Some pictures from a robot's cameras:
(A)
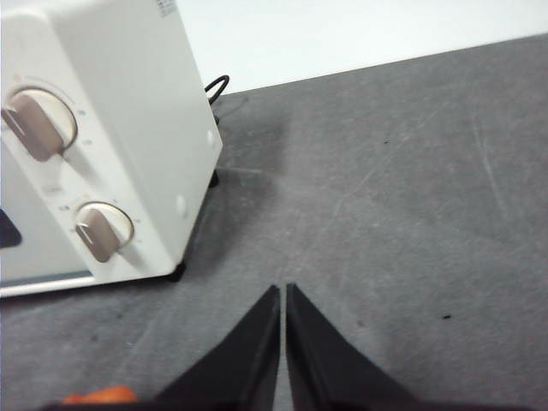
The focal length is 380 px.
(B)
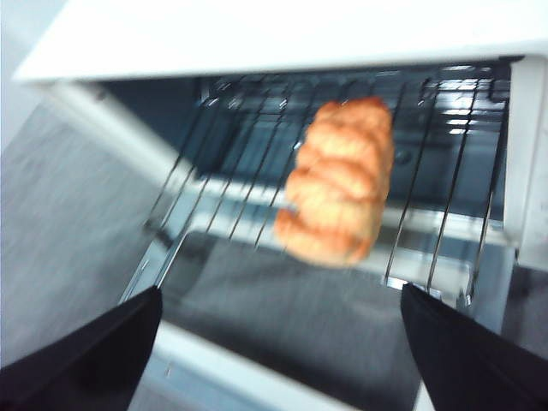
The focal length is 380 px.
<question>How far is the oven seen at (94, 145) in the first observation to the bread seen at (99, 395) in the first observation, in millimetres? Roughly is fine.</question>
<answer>150</answer>
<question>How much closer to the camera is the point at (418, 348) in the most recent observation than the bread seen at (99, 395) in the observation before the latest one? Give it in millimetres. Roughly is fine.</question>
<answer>124</answer>
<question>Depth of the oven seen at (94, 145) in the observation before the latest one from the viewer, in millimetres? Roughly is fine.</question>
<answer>221</answer>
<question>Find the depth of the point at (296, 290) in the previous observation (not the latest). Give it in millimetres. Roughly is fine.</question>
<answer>115</answer>
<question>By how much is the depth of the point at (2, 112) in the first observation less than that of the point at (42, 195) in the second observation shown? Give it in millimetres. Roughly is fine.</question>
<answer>380</answer>
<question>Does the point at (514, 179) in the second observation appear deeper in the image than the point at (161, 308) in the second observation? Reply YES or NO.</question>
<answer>YES</answer>
